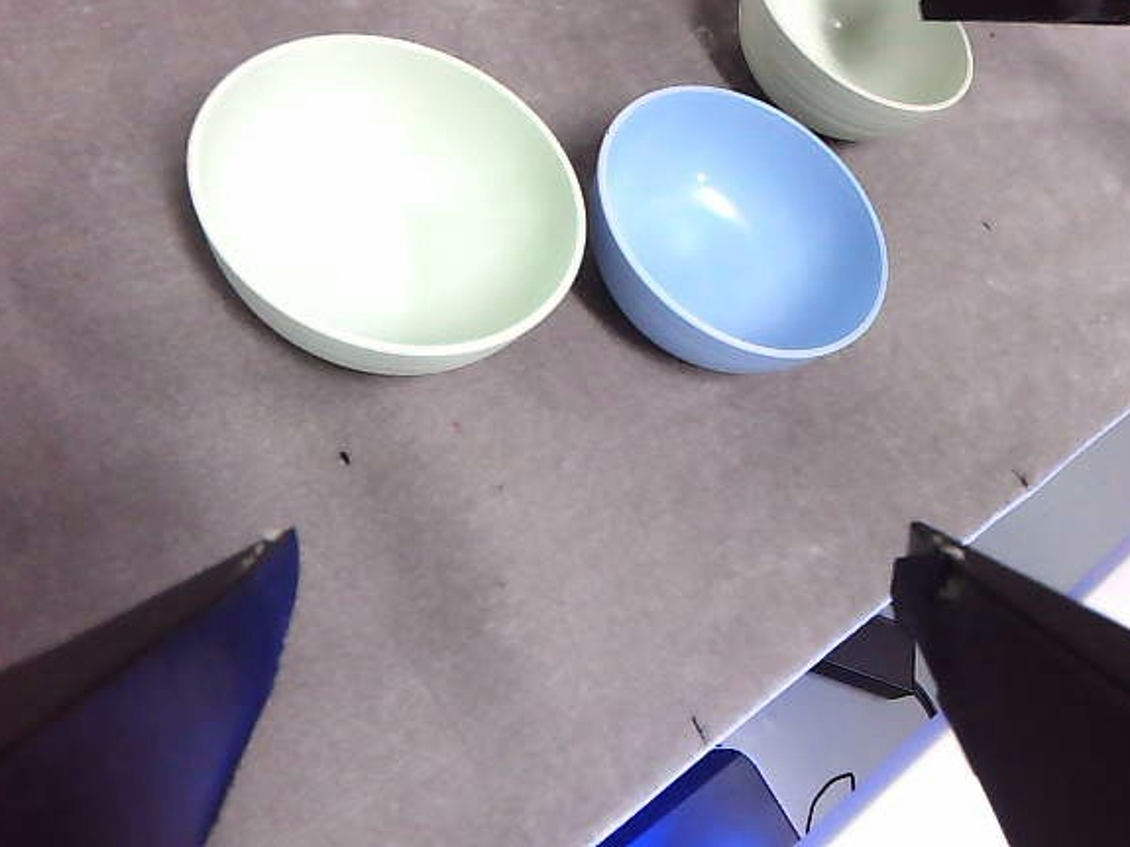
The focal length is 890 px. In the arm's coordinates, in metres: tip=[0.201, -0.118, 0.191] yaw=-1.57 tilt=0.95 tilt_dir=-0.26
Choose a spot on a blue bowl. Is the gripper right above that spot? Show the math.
Blue bowl: at (737, 242)
Spot straight below the gripper: (409, 752)
Error right in the picture ≈ 0.130 m
Error up in the picture ≈ 0.232 m
Picture right, in the arm's axes = (cos(yaw), sin(yaw)) = (cos(-1.57), sin(-1.57)) = (0.001, -1.000)
Picture up, in the arm's axes = (-sin(yaw), cos(yaw)) = (1.000, 0.001)
Move = error right · picture right + error up · picture up = 0.130 · (0.001, -1.000) + 0.232 · (1.000, 0.001) = (0.232, -0.130) m
Target = tip + move = (0.201, -0.118) + (0.232, -0.130) = (0.433, -0.248) m
Length of the move = √(0.232² + (-0.130)²) = 0.266 m
Lined up (within 0.02 m)? 0.266 ≥ 0.02, so no
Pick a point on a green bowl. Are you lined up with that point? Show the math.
Green bowl: at (388, 207)
Spot straight below the gripper: (409, 752)
Error right in the picture ≈ -0.033 m
Error up in the picture ≈ 0.204 m
Picture right, in the arm's axes = (cos(yaw), sin(yaw)) = (cos(-1.57), sin(-1.57)) = (0.001, -1.000)
Picture up, in the arm's axes = (-sin(yaw), cos(yaw)) = (1.000, 0.001)
Move = error right · picture right + error up · picture up = -0.033 · (0.001, -1.000) + 0.204 · (1.000, 0.001) = (0.204, 0.033) m
Target = tip + move = (0.201, -0.118) + (0.204, 0.033) = (0.405, -0.085) m
Length of the move = √(0.204² + 0.033²) = 0.207 m
Lined up (within 0.02 m)? 0.207 ≥ 0.02, so no
